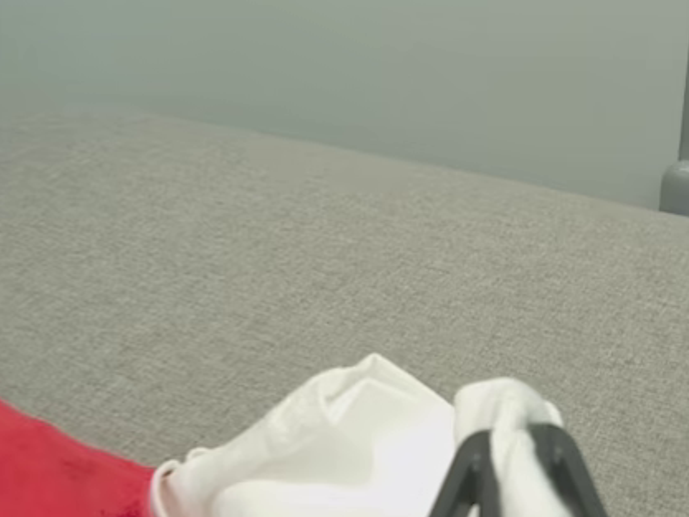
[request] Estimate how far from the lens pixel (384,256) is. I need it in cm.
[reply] 33.3 cm
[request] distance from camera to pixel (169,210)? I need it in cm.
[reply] 38.8 cm
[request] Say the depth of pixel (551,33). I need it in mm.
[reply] 637 mm
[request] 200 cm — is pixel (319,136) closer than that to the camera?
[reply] yes
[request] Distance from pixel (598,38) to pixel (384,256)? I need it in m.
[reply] 0.370 m
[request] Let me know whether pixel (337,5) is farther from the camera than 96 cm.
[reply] no
